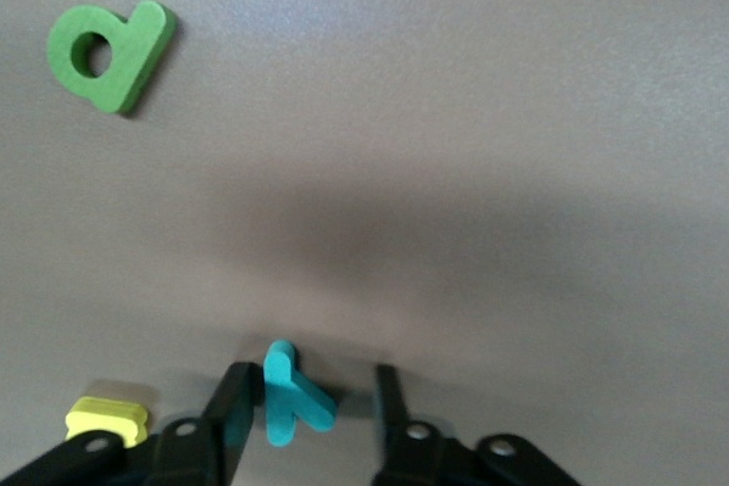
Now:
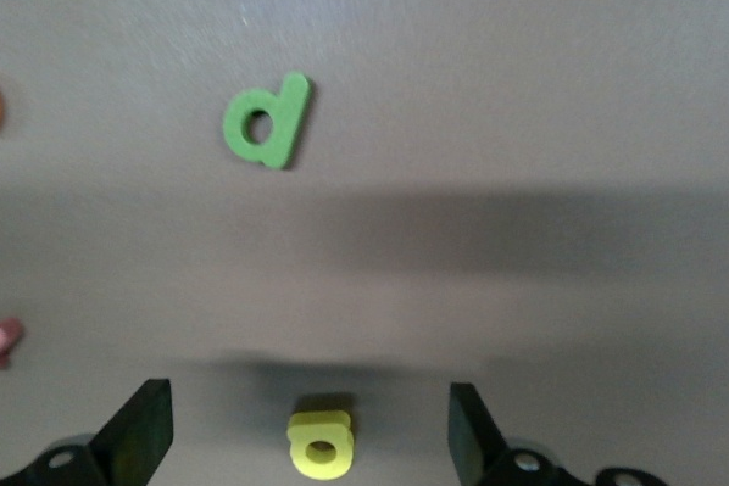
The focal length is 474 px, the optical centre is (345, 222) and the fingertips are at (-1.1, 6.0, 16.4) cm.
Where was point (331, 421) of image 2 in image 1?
[121, 415]
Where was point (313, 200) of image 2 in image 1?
[156, 161]
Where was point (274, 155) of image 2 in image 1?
[108, 96]
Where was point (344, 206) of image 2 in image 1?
[196, 175]
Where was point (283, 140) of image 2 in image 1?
[122, 81]
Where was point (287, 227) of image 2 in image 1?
[113, 185]
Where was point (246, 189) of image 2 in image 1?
[66, 129]
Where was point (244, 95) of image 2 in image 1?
[82, 10]
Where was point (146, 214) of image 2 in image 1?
out of view
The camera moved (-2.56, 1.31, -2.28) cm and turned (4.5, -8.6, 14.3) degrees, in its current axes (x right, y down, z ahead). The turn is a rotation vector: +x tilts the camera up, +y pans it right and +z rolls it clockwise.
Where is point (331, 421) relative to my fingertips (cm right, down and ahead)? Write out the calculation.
Same point in image 1: (121, 415)
Lens distortion: small
With the camera's turn undone = (121, 415) rotated by (-4.5, 8.6, -14.3) degrees = (253, 489)
Shift in x = 253 - 331 = -78 px
Pixels from centre = 253 - 345 = -92 px
Depth = (focal length × move right - pixels from centre × move ahead) / shift = (474 × (-2.56) - (-92) × (-2.28)) / (-78) = (-1213.44 - 209.76) / (-78) = -1423.2 / (-78) = 18.2 cm
Right of the camera = (x - centre x) × depth / focal length = (331 - 345) × 18.2 / 474 = -0.5 cm
Down from the camera = (y - centre y) × depth / focal length = (421 - 222) × 18.2 / 474 = 7.6 cm
Offset = (right, down, depth) - fingertips = (-0.5, 7.6, 18.2) - (-1.1, 6.0, 16.4) = (0.6, 1.6, 1.8) cm
Between the fingers? no
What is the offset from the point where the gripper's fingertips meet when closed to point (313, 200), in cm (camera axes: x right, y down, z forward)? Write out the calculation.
Same point in image 1: (156, 161)
Lens distortion: small
With the camera's turn undone = (156, 161) rotated by (-4.5, 8.6, -14.3) degrees = (230, 238)
Shift in x = 230 - 313 = -83 px
Pixels from centre = 230 - 345 = -115 px
Depth = (focal length × move right - pixels from centre × move ahead) / shift = (474 × (-2.56) - (-115) × (-2.28)) / (-83) = (-1213.44 - 262.2) / (-83) = -1475.64 / (-83) = 17.8 cm
Right of the camera = (x - centre x) × depth / focal length = (313 - 345) × 17.8 / 474 = -1.2 cm
Down from the camera = (y - centre y) × depth / focal length = (200 - 222) × 17.8 / 474 = -0.8 cm
Offset = (right, down, depth) - fingertips = (-1.2, -0.8, 17.8) - (-1.1, 6.0, 16.4) = (-0.1, -6.8, 1.4) cm
Between the fingers? no
